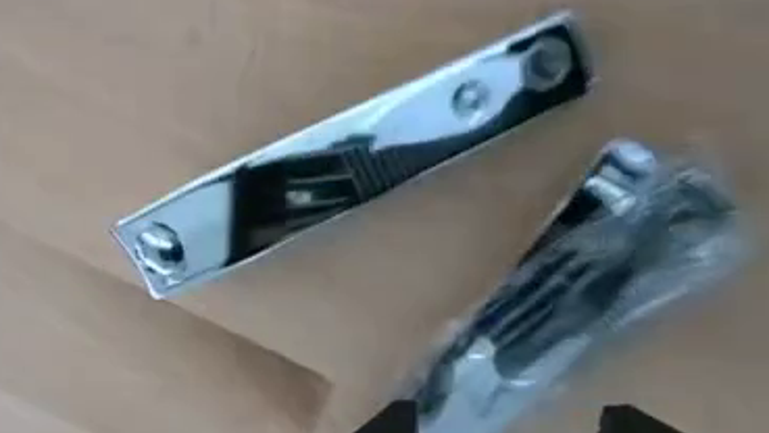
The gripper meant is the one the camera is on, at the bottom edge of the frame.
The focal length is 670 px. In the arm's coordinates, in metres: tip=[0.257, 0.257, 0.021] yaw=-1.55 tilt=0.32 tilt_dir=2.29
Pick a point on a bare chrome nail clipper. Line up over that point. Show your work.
Bare chrome nail clipper: at (357, 150)
Where the gripper would land: (513, 390)
Offset right in the image ~ -0.026 m
Offset up in the image ~ 0.041 m
Image right, in the arm's axes = (cos(yaw), sin(yaw)) = (cos(-1.55), sin(-1.55)) = (0.021, -1.000)
Image up, in the arm's axes = (-sin(yaw), cos(yaw)) = (1.000, 0.021)
Move = offset right * image right + offset up * image up = -0.026 * (0.021, -1.000) + 0.041 * (1.000, 0.021) = (0.040, 0.027) m
New position = tip + move = (0.257, 0.257) + (0.040, 0.027) = (0.297, 0.284) m
Distance to move = sqrt(0.040**2 + 0.027**2) = 0.048 m
Lined up before moving (within 0.02 m)? 0.048 >= 0.02, so no
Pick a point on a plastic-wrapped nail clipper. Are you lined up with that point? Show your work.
Plastic-wrapped nail clipper: at (572, 296)
Where the gripper would land: (513, 390)
Offset right in the image ~ 0.007 m
Offset up in the image ~ 0.020 m
Image right, in the arm's axes = (cos(yaw), sin(yaw)) = (cos(-1.55), sin(-1.55)) = (0.021, -1.000)
Image up, in the arm's axes = (-sin(yaw), cos(yaw)) = (1.000, 0.021)
Move = offset right * image right + offset up * image up = 0.007 * (0.021, -1.000) + 0.020 * (1.000, 0.021) = (0.020, -0.007) m
New position = tip + move = (0.257, 0.257) + (0.020, -0.007) = (0.277, 0.250) m
Distance to move = sqrt(0.020**2 + (-0.007)**2) = 0.021 m
Lined up (within 0.02 m)? 0.021 >= 0.02, so no
